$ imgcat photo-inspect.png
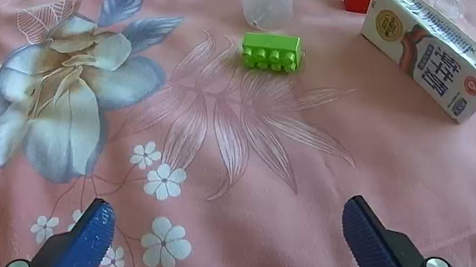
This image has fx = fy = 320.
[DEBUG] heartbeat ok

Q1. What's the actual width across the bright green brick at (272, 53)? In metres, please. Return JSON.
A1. {"estimate_m": 0.030}

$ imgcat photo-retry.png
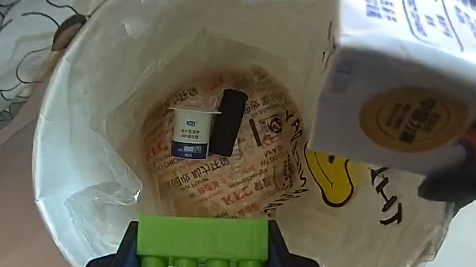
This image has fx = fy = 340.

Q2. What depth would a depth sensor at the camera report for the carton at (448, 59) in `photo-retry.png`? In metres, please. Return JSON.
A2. {"estimate_m": 0.044}

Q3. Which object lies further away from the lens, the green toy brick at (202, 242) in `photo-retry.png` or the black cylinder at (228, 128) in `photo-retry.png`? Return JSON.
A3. {"estimate": "black cylinder"}

